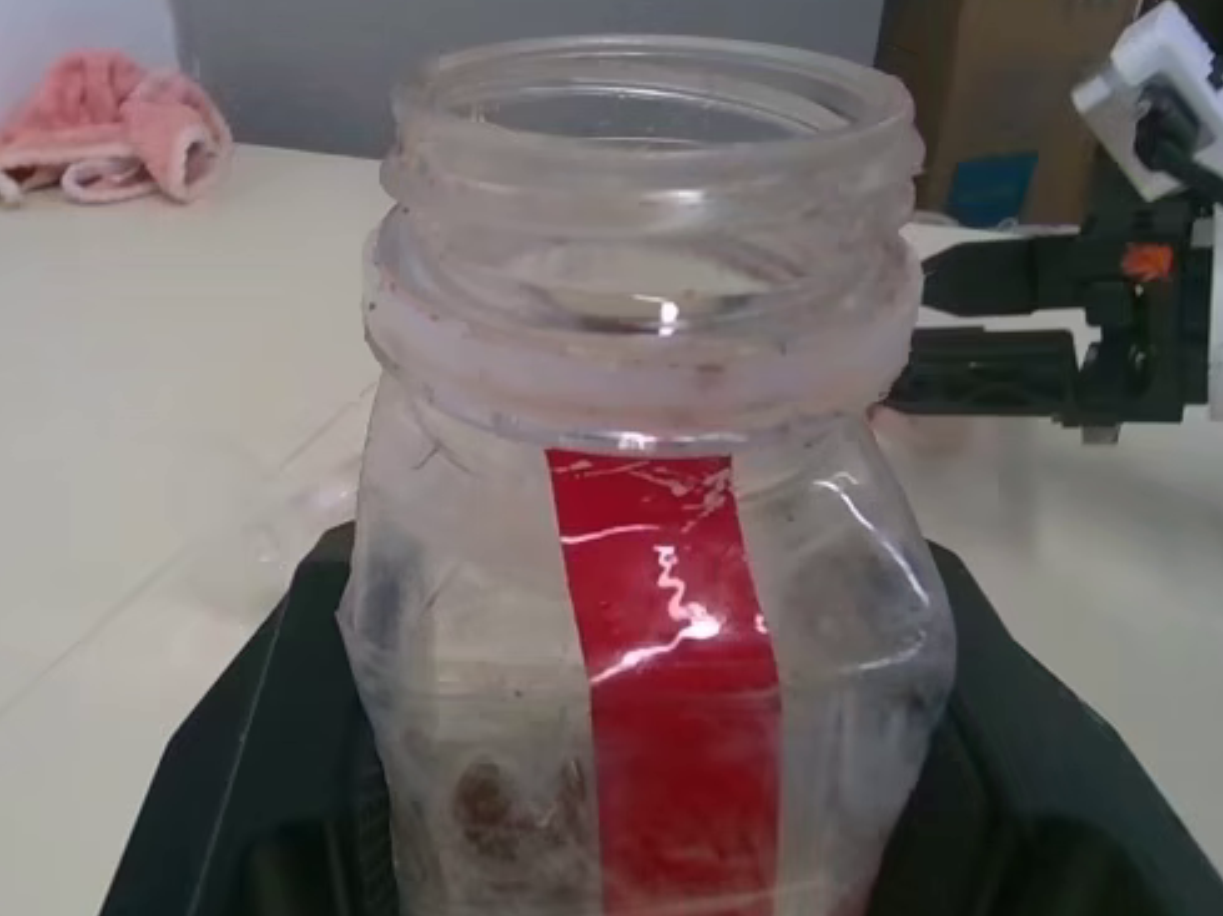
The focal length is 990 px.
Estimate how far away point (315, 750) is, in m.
0.061
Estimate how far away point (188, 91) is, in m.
0.711
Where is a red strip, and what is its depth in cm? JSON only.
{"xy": [677, 647], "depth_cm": 5.9}
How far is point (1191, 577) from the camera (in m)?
0.298
